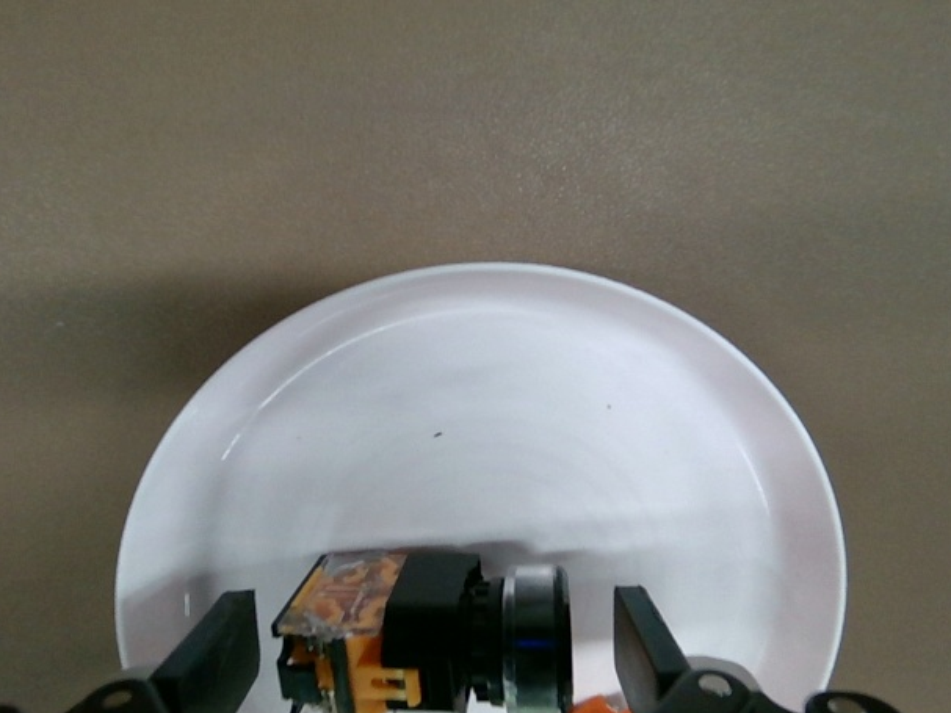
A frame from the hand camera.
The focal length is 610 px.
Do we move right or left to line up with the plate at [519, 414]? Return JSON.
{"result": "right"}
